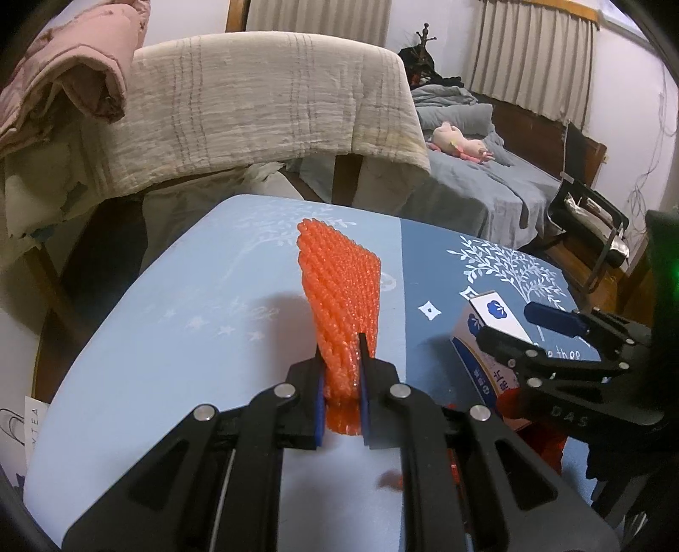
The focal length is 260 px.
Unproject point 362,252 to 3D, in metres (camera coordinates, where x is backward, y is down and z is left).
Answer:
(-0.180, -0.018, -0.014)

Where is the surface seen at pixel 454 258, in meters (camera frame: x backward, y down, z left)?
(-0.310, -0.026, -0.143)

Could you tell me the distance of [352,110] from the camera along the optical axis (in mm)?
466

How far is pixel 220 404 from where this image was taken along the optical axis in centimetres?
14.9

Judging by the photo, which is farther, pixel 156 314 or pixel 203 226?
pixel 203 226

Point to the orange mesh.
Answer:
(340, 293)

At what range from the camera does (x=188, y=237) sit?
0.287 meters

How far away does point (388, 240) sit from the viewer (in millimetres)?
320

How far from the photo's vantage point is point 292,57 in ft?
1.106

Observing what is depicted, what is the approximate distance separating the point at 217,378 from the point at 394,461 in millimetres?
133

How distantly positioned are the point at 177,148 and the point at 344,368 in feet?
1.527

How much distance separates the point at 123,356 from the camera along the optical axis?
15.6cm

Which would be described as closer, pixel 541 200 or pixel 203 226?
pixel 203 226

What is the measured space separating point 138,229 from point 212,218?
4.246 ft

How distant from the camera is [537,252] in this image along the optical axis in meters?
1.366

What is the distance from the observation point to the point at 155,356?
0.540 feet

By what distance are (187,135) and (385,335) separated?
17.54 inches

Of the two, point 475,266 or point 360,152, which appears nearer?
point 475,266
